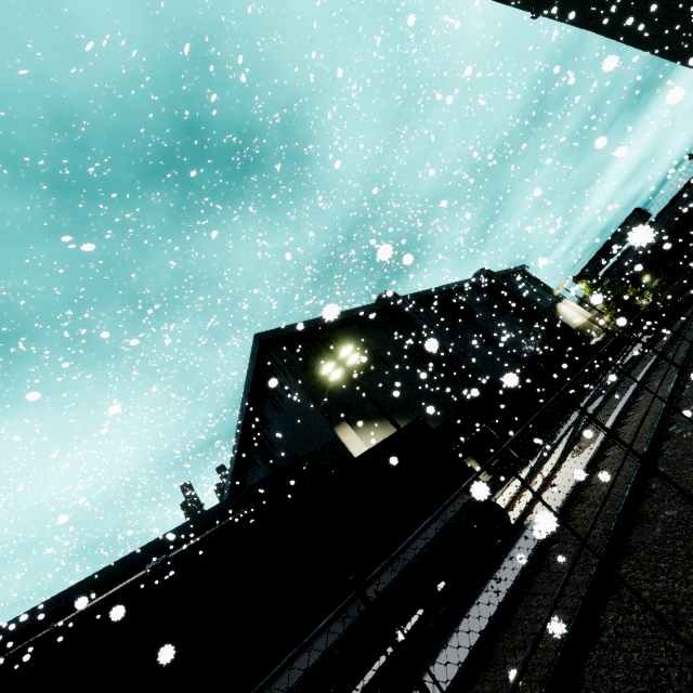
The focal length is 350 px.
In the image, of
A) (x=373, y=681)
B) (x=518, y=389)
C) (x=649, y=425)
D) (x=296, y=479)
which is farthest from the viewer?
(x=518, y=389)

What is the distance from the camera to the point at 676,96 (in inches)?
165

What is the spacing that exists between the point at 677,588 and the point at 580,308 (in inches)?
1928

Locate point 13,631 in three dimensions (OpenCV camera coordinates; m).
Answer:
(-15.86, 13.59, 16.50)

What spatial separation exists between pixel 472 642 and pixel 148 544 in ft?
68.9

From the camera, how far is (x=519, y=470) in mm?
21406

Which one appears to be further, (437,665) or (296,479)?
(296,479)

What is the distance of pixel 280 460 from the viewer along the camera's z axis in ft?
86.3

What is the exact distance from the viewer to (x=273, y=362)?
22.1 m

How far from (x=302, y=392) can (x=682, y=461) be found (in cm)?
1679

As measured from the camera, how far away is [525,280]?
152ft

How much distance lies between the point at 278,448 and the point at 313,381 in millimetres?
8129

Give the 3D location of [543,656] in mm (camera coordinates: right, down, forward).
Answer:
(2406, 3798, 4242)

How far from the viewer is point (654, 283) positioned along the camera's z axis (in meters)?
40.7

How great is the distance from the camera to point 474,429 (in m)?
23.1

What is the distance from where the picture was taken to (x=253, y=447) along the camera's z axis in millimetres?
28344

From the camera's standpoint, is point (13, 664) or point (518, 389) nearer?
point (13, 664)

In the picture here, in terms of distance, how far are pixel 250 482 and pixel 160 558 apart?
12.8m

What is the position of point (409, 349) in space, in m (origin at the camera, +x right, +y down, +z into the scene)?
(4.86, 0.21, 26.59)

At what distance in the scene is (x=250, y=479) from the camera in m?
32.3

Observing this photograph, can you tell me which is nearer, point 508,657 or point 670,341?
point 508,657

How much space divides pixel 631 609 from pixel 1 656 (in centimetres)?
2465

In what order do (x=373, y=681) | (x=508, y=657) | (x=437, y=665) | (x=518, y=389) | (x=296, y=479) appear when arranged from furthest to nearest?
(x=518, y=389) → (x=296, y=479) → (x=373, y=681) → (x=437, y=665) → (x=508, y=657)
